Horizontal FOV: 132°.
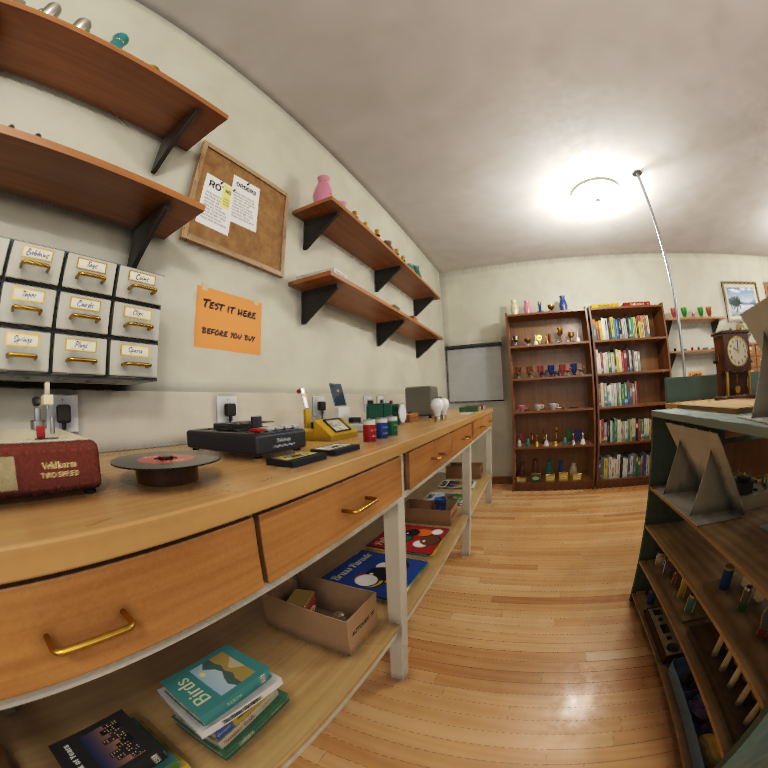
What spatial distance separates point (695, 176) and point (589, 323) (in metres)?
1.770

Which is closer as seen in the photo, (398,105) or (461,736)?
(461,736)

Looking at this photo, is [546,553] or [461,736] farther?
[546,553]

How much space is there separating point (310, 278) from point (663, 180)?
2.572 meters

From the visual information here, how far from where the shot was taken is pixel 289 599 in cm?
83.1

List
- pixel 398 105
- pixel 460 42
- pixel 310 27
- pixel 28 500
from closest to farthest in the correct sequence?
pixel 28 500, pixel 310 27, pixel 460 42, pixel 398 105

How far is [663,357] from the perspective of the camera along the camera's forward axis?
98.71 inches

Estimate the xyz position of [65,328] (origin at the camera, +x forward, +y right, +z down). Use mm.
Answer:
(415, -598, -104)

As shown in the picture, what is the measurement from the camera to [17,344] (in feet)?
1.050

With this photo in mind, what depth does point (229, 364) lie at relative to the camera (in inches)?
40.60

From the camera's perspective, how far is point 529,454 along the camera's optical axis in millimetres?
3242

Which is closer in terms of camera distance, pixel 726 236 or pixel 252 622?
pixel 252 622

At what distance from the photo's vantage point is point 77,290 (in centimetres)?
43.7

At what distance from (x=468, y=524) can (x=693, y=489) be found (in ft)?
4.113

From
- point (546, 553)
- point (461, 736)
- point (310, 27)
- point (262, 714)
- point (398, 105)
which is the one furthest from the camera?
point (546, 553)

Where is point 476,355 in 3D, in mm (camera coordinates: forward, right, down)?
(3517, 1006, -310)

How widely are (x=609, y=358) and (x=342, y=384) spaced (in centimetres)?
260.1

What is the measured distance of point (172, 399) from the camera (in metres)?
0.785

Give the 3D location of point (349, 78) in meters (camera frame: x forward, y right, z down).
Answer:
(1.076, -0.160, -1.415)

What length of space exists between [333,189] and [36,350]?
1.719 m

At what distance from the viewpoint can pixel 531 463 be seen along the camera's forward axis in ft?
10.589

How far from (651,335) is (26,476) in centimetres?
411.0

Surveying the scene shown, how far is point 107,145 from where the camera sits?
532mm
